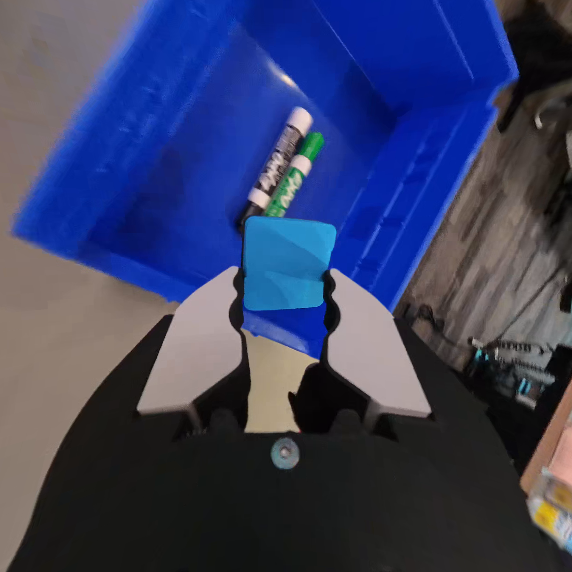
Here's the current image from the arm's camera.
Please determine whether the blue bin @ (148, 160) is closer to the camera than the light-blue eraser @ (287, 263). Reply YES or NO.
NO
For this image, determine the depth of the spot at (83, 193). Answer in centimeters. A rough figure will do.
Approximately 12 centimeters
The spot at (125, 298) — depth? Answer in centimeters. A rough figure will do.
Approximately 20 centimeters
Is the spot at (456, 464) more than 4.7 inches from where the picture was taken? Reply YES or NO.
NO
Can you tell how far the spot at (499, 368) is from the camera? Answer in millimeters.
Approximately 2124 millimeters
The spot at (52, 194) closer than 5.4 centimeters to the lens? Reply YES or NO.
NO
